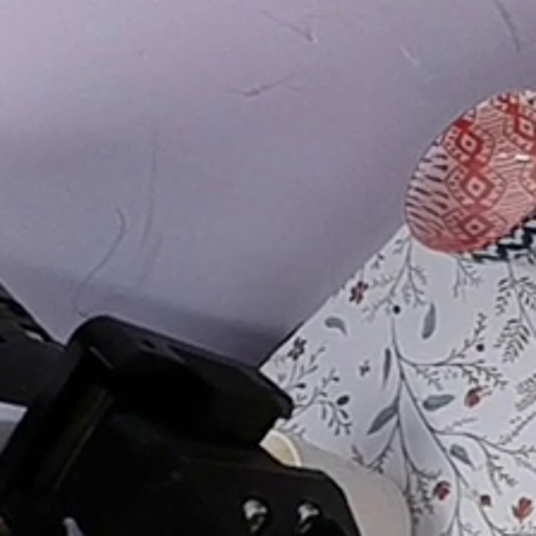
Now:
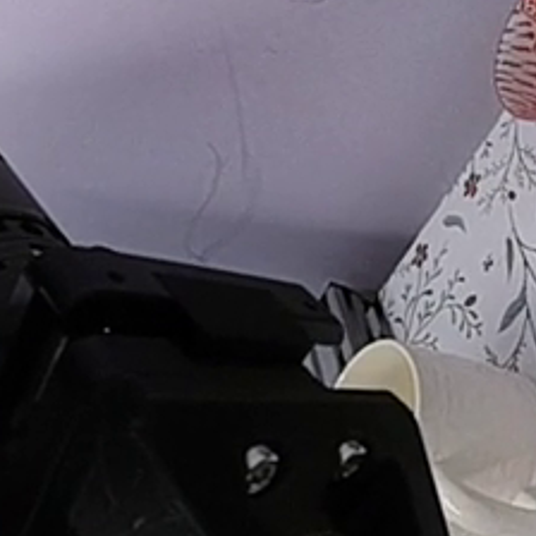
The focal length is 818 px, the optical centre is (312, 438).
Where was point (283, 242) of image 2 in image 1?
[166, 313]
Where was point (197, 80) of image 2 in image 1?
[121, 146]
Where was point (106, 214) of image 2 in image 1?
[5, 256]
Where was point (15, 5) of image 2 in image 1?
out of view
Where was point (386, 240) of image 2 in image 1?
[262, 327]
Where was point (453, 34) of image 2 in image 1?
[365, 147]
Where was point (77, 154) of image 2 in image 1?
out of view
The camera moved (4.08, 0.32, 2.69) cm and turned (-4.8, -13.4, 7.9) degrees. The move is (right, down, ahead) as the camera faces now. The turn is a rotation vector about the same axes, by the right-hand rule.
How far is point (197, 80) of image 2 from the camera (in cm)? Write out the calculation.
Match in image 1: (121, 146)
Lens distortion: too large to triangulate
Depth by eye ~ 52.1 cm
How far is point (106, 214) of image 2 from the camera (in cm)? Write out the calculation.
Match in image 1: (5, 256)
Lens distortion: too large to triangulate
Depth by eye ~ 58.7 cm
